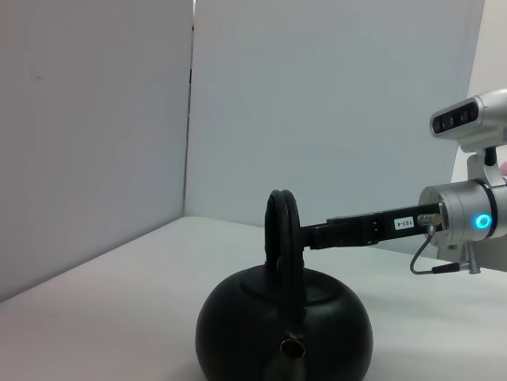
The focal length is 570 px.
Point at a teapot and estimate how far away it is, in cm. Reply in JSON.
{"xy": [280, 338], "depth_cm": 36.0}
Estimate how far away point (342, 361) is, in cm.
37.0
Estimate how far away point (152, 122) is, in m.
0.749
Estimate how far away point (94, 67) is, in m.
0.616
